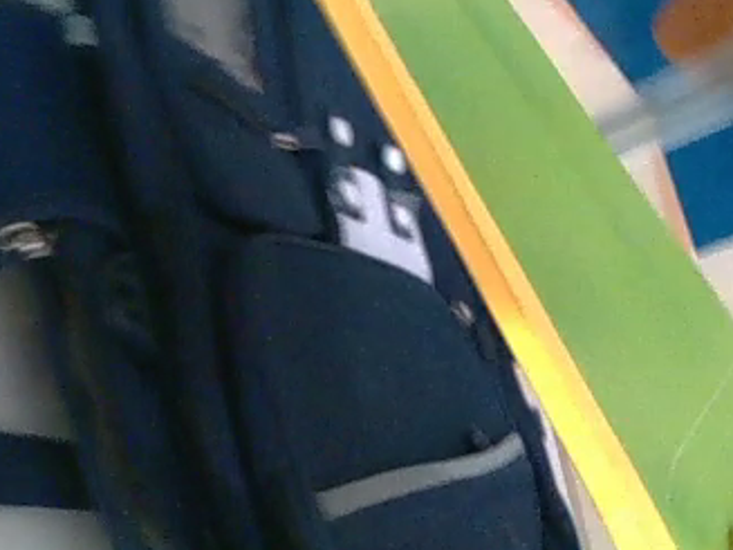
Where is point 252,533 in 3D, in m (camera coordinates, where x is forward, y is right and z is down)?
(0.262, -0.035, 0.079)

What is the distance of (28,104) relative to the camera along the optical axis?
260mm

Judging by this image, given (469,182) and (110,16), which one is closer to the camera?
(469,182)

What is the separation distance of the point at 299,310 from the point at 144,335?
0.076 meters

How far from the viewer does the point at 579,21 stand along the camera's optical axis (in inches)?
26.28

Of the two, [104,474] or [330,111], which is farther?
[330,111]

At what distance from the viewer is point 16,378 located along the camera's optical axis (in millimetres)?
279

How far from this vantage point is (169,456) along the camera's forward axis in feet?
0.831

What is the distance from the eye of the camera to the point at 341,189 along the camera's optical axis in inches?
17.16

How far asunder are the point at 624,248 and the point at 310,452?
119 millimetres

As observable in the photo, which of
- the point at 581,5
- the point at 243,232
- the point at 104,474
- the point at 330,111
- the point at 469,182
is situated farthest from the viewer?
the point at 581,5

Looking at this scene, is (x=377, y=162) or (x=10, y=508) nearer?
(x=10, y=508)

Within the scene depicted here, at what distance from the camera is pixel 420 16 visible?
0.632 ft

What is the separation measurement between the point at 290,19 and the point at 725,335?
0.874ft

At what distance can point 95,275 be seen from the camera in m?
0.247

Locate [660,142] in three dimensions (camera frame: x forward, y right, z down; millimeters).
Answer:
(768, 240, -107)

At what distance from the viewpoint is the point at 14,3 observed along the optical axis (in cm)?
26.7

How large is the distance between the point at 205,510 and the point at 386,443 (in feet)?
0.319

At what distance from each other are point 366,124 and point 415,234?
6.8 cm

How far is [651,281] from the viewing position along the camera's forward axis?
22.9cm

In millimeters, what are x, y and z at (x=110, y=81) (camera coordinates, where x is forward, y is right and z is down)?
(288, -84, -63)

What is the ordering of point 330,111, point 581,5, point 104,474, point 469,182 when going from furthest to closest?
point 581,5 → point 330,111 → point 104,474 → point 469,182

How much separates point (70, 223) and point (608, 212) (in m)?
0.148
